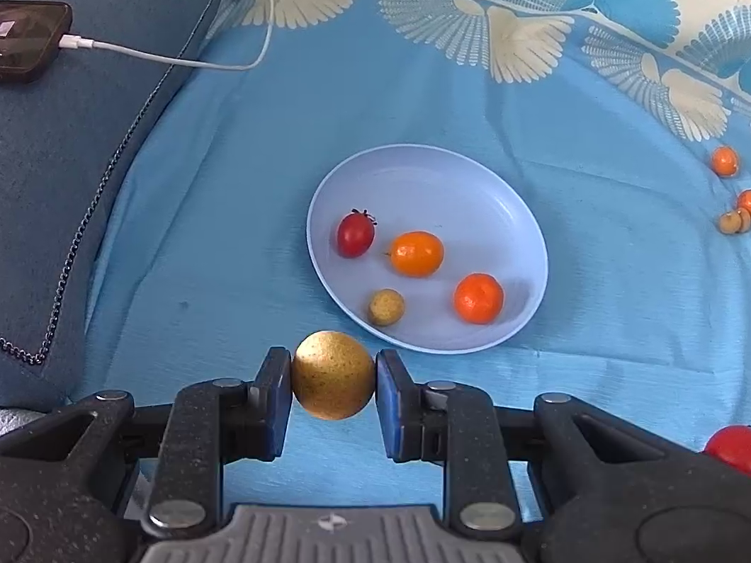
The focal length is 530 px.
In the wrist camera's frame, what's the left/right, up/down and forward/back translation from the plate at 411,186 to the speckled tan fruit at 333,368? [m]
0.064 m left, 0.075 m down, 0.315 m back
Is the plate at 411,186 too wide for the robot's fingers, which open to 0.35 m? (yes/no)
No
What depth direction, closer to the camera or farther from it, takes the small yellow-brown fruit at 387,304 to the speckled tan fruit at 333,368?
Closer
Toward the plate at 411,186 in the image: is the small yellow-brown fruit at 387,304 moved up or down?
Up
